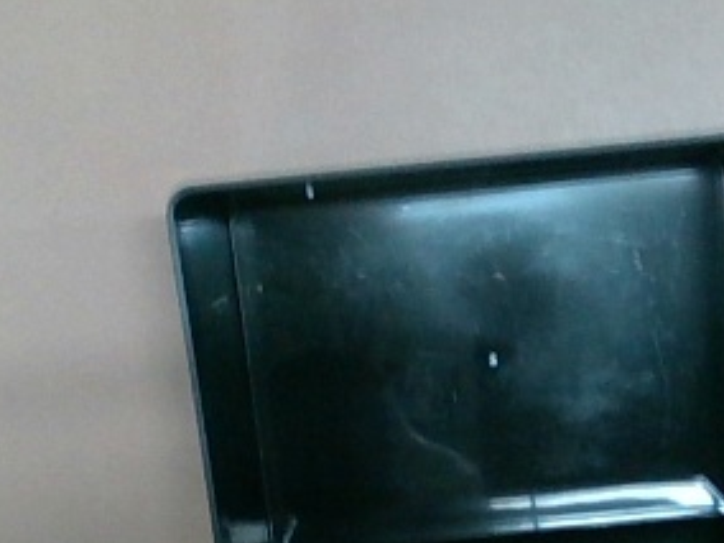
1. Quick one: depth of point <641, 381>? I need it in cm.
59.9 cm
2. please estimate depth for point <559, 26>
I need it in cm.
59.5 cm
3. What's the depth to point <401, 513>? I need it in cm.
61.7 cm
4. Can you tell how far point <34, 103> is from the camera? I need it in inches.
24.6 in
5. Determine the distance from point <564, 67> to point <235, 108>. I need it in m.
0.197 m
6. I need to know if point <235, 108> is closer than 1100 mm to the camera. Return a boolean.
True
